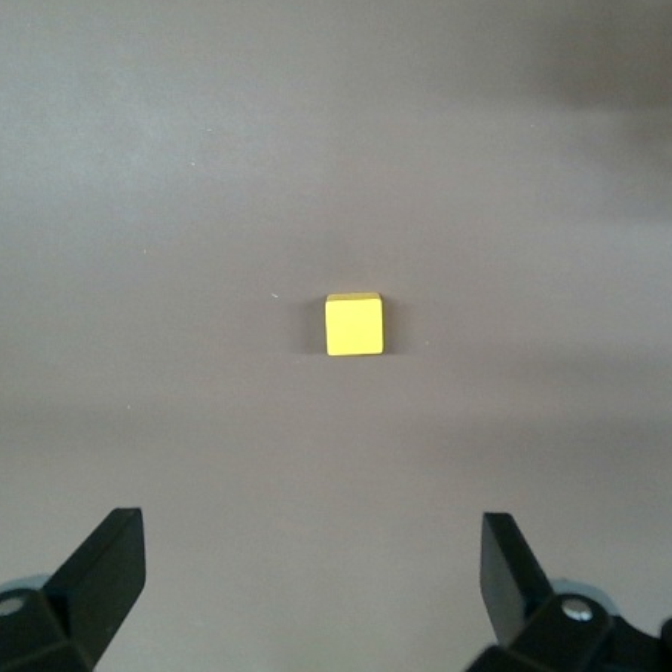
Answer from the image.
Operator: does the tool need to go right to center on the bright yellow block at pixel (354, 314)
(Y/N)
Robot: Y
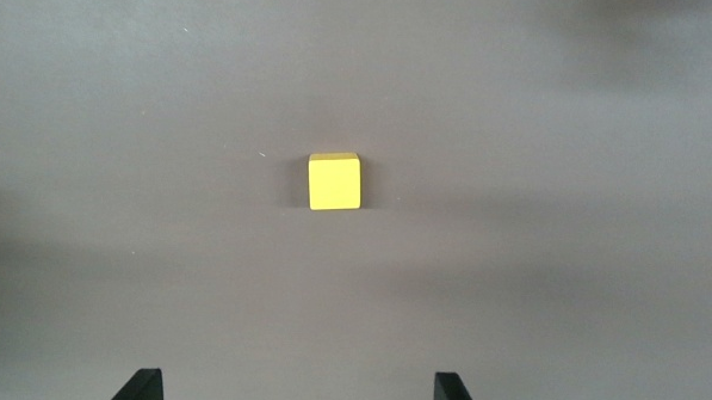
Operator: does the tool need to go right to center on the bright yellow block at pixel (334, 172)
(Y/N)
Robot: Y
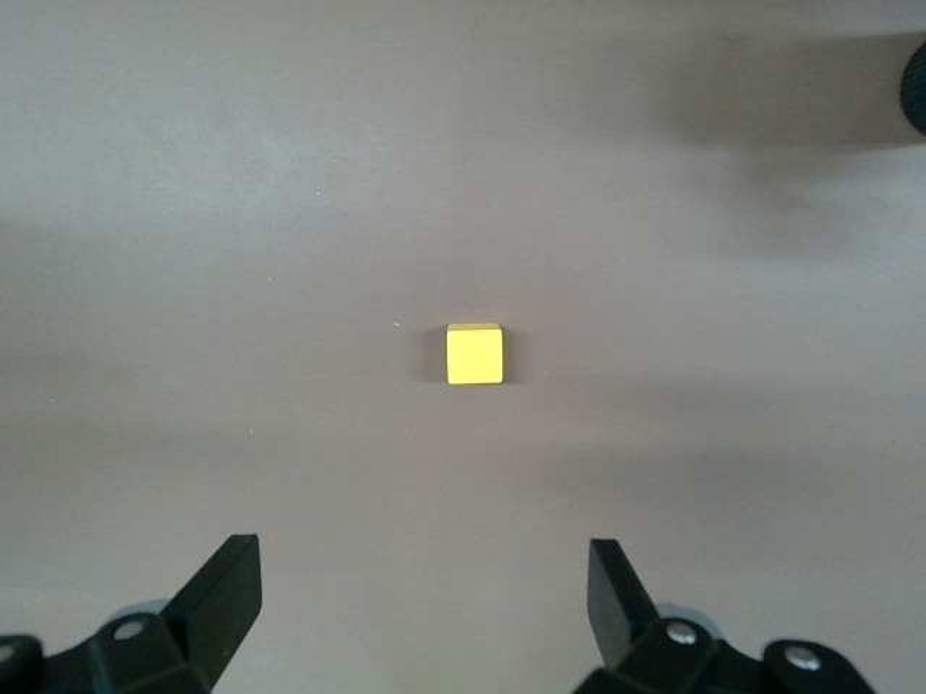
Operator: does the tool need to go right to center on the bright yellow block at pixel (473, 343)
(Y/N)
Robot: Y
